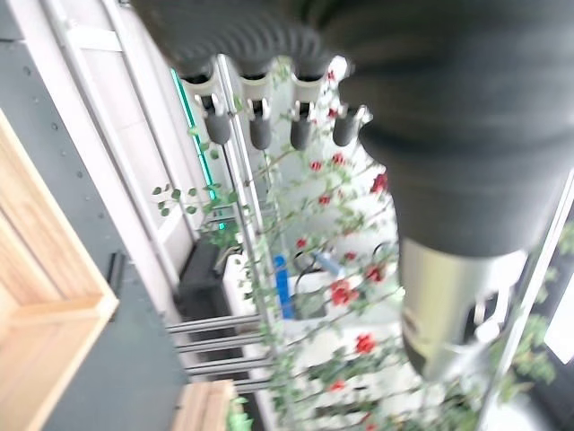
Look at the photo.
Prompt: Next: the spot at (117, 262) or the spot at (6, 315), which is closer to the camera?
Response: The spot at (6, 315)

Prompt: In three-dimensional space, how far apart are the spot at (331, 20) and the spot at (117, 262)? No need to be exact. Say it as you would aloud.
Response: Fifty-six centimetres

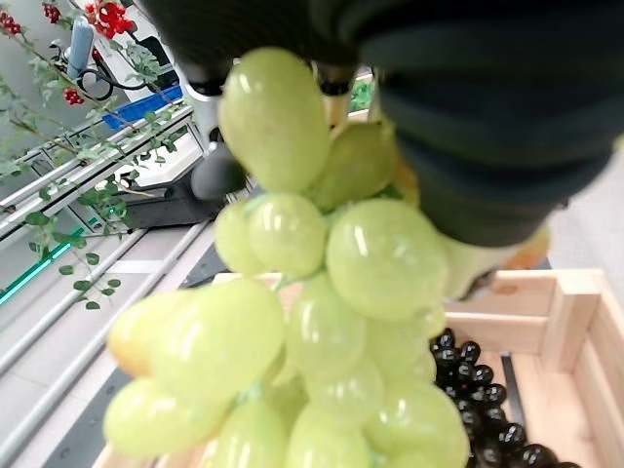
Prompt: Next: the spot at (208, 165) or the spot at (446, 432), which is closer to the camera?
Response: The spot at (446, 432)

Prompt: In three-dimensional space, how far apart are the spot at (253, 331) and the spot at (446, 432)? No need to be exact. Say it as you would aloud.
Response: Six centimetres

